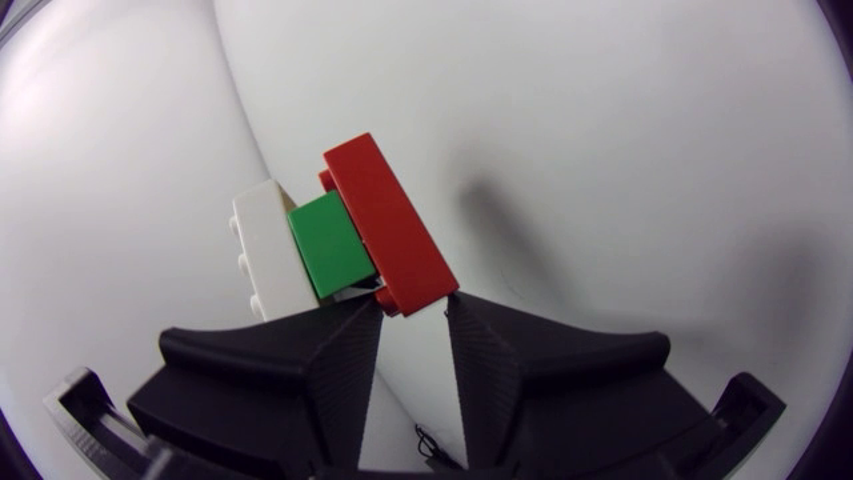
Does the green brick at (332, 244) measure more than 3.8 cm in width?
A: No
B: Yes
A: No
In camera terms, the target is the green brick at (332, 244): what left/right, up/down and forward/back move should the white brick at (271, 247) make to get there?
A: right: 2 cm, up: 0 cm, forward: 0 cm
B: left: 2 cm, up: 0 cm, forward: 0 cm
A: right: 2 cm, up: 0 cm, forward: 0 cm
How should the white brick at (271, 247) be displaced, using the camera's left/right, up/down and forward/back directions, so that it sits where the red brick at (388, 227) is?
A: right: 4 cm, up: 1 cm, forward: 0 cm
B: left: 4 cm, up: 1 cm, forward: 0 cm
A: right: 4 cm, up: 1 cm, forward: 0 cm
